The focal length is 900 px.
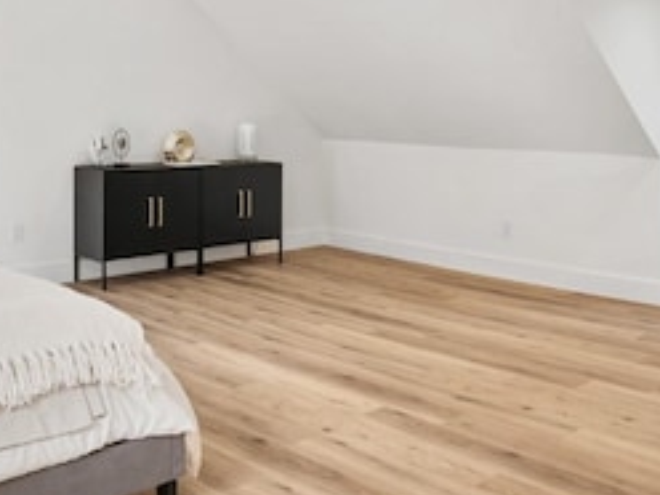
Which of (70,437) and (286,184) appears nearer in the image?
(70,437)

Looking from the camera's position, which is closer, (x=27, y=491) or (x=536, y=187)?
(x=27, y=491)

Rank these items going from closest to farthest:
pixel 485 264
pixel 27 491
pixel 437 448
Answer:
1. pixel 27 491
2. pixel 437 448
3. pixel 485 264

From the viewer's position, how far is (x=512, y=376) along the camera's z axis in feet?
13.9

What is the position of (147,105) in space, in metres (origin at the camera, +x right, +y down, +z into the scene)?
(-1.35, -1.06, 6.56)

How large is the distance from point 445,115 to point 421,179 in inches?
32.0

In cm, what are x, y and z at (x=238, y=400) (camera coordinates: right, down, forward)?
(-39, 64, 382)

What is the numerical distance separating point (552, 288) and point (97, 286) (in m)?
3.17

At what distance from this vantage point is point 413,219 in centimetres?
739

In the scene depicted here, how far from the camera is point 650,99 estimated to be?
18.5 ft

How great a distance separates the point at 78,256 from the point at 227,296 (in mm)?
1132

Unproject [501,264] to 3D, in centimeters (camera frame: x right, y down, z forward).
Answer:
(128, 12, 677)

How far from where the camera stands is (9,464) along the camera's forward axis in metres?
2.27

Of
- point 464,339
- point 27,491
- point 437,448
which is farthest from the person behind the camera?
point 464,339

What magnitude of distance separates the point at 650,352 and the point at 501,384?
3.44 ft

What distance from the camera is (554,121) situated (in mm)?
6016

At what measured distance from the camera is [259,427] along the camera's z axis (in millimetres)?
3504

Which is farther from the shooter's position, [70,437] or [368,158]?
[368,158]

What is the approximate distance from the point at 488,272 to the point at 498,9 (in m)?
2.30

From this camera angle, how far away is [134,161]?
21.3 feet

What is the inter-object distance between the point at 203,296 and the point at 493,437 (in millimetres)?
2855

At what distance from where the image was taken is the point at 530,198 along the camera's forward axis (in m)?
6.57

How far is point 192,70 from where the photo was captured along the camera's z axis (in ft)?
22.5
